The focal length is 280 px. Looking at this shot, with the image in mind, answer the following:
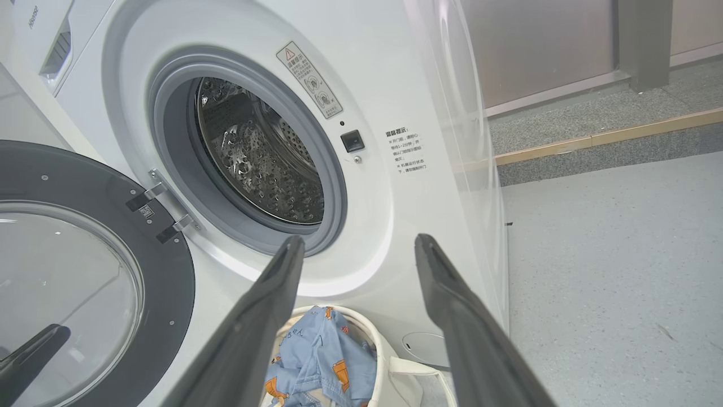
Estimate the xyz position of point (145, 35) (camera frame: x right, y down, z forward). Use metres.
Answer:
(-0.267, -0.210, 0.335)

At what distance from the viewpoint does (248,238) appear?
51.7 cm

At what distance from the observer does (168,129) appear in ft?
1.41

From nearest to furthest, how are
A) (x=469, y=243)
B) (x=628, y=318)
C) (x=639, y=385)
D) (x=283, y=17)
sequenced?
(x=283, y=17)
(x=469, y=243)
(x=639, y=385)
(x=628, y=318)

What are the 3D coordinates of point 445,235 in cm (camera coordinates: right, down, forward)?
(10.2, 3.8, 32.4)

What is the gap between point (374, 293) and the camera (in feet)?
1.46

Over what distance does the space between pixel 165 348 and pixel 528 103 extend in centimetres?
127.4

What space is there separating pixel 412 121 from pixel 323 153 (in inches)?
4.77

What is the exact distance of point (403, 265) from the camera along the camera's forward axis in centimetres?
38.1

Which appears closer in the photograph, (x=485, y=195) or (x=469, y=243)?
(x=469, y=243)

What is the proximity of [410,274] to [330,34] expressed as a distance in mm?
303

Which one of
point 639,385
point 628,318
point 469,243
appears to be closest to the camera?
point 469,243

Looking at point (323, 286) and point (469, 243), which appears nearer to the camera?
point (469, 243)

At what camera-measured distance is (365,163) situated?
0.33 m

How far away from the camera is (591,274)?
576 millimetres

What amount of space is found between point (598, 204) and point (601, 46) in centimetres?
58.7

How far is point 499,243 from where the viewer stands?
538 mm

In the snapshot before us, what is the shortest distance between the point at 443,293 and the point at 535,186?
96.7 cm

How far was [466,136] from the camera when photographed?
0.36m

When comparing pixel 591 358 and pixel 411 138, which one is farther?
pixel 591 358

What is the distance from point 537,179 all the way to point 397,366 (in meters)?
0.78

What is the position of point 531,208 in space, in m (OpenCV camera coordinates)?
(0.505, 0.017, 0.804)

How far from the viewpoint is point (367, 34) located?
9.04 inches
